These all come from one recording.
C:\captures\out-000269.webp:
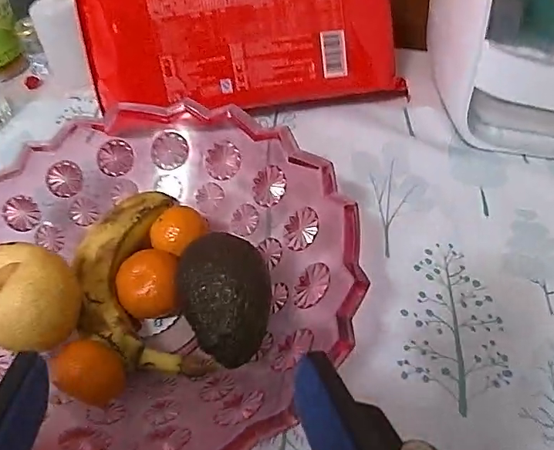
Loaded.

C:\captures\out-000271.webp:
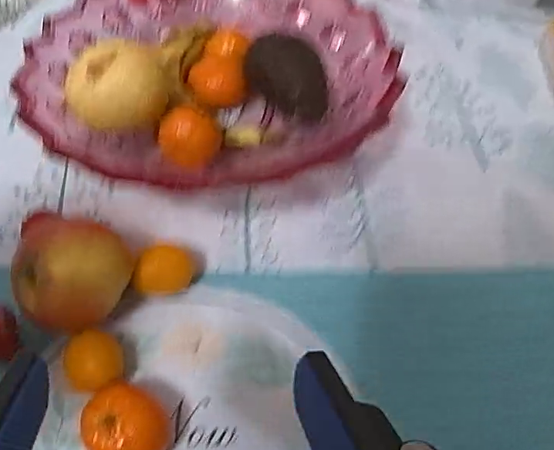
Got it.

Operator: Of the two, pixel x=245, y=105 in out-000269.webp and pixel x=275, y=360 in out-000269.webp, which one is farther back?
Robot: pixel x=245, y=105 in out-000269.webp
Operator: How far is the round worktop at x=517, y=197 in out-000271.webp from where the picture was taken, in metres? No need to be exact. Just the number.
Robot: 0.34
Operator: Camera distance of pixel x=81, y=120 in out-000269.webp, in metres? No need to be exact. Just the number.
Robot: 0.34
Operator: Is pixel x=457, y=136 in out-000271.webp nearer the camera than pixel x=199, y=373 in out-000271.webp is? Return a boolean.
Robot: false
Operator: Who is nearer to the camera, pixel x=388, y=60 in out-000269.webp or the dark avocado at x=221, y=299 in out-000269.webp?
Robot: dark avocado at x=221, y=299 in out-000269.webp
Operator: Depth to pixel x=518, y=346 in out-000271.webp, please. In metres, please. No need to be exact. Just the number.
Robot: 0.27
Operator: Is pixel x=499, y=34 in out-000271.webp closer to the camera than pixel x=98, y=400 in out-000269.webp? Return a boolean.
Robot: false
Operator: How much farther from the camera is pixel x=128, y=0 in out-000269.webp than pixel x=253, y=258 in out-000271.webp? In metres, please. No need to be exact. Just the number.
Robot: 0.05
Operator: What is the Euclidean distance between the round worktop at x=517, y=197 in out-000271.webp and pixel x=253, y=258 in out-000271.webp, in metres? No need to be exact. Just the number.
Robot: 0.22
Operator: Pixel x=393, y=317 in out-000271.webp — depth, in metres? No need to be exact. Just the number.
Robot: 0.28
